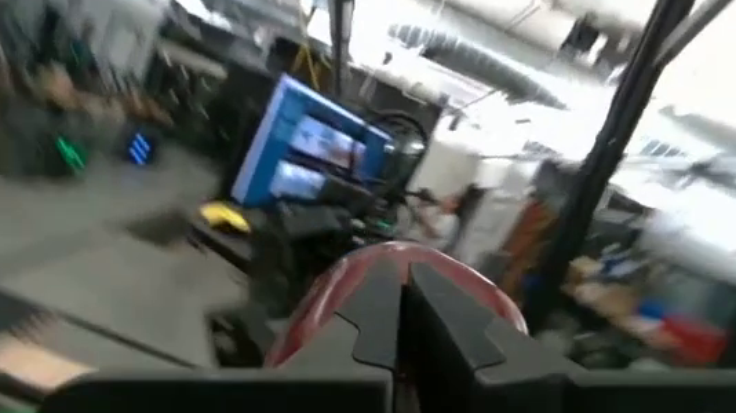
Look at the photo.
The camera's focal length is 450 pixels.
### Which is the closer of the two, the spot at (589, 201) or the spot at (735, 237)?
The spot at (589, 201)

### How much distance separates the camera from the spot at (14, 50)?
3.72 m

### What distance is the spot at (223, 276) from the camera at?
3.64 m

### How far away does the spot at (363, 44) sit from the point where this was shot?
4.55 m

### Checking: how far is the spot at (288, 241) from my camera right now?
0.36 m

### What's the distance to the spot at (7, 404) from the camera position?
0.61 m

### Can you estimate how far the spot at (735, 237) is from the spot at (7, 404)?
5.04 m

